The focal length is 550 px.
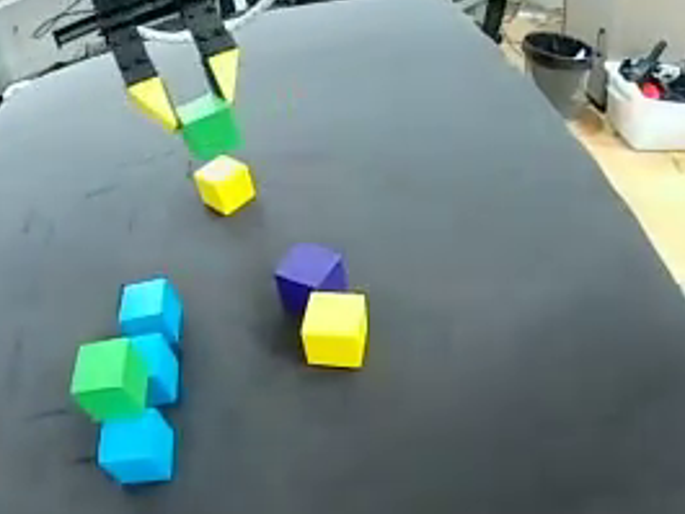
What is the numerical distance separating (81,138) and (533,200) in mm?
469

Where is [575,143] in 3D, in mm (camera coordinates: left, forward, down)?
(-205, 449, -109)

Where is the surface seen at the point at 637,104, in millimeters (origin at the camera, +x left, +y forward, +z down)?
(-1007, 1649, -578)

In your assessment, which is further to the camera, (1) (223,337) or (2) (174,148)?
(2) (174,148)

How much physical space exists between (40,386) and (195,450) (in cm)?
13.1

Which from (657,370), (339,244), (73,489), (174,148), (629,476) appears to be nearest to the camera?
(629,476)

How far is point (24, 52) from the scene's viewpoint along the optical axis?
2.723 metres

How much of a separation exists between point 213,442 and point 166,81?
0.490 m

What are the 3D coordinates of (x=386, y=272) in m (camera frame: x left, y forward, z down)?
(-0.028, 0.354, 0.010)

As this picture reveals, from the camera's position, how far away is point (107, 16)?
30.9 cm

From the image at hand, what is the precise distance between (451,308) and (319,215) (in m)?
0.127

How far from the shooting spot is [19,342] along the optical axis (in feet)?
1.138

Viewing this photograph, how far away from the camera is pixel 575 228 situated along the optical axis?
14.60 inches

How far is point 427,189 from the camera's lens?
0.412 meters

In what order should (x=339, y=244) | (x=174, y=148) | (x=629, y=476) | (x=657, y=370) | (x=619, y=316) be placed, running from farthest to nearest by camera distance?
(x=174, y=148) → (x=339, y=244) → (x=619, y=316) → (x=657, y=370) → (x=629, y=476)

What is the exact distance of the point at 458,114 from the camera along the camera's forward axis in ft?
1.604

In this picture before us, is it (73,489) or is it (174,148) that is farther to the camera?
(174,148)

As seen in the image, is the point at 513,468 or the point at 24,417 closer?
the point at 513,468

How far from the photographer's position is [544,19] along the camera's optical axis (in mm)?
2620

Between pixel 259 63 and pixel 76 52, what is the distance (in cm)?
285.1

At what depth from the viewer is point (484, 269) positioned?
0.349 meters

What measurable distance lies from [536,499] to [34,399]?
0.311m

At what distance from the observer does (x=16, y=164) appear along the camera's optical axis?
0.548 meters
